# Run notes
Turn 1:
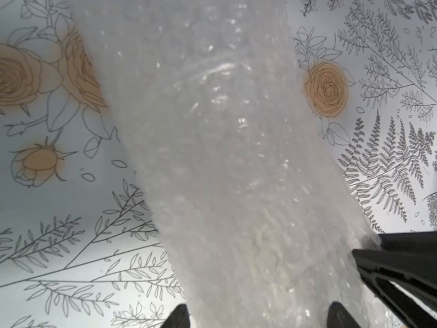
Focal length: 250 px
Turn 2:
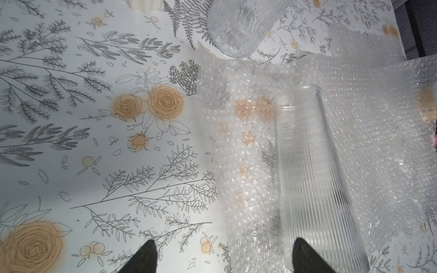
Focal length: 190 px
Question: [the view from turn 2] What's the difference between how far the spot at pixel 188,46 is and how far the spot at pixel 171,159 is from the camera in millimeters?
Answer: 39

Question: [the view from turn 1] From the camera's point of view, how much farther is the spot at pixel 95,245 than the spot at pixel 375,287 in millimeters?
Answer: 24

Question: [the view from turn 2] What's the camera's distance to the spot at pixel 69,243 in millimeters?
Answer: 165

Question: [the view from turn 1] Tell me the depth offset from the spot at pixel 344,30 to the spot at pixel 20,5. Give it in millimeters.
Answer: -53

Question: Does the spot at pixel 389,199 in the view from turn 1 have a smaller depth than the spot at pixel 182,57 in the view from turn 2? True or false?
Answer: true

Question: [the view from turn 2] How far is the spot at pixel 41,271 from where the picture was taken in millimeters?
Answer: 155

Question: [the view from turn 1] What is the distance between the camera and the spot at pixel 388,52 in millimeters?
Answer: 198

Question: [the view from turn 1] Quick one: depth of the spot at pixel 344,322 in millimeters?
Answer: 72

